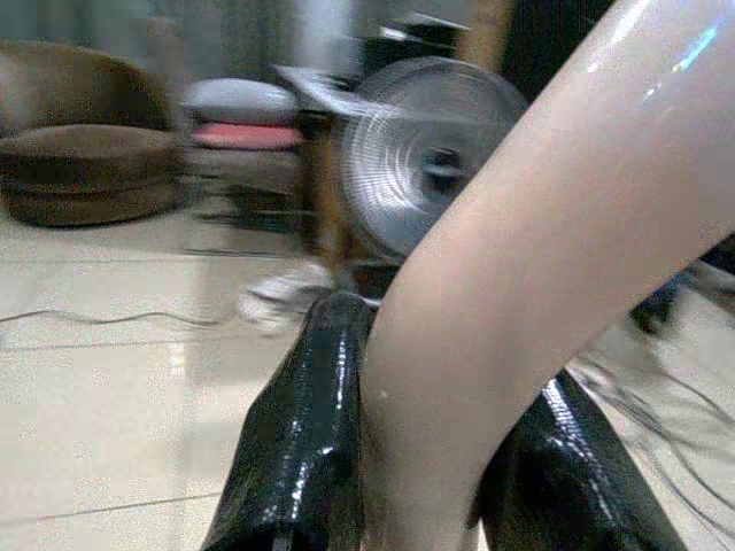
The camera is separated from the spot at pixel [447, 214] by 0.064m.
The photo places the spot at pixel [381, 359] at a depth of 0.063m.
Of the spot at pixel [405, 305] and the spot at pixel [149, 493], the one sitting further away is the spot at pixel [149, 493].
Along the camera's viewing axis, the spot at pixel [134, 490] is 0.866m out.
The distance from the camera to the spot at pixel [391, 486] is 0.066m.
From the lens, the spot at pixel [306, 396] is about 0.057m away.
distance from the spot at pixel [405, 305] to the spot at pixel [381, 359] is roughly 0.008m
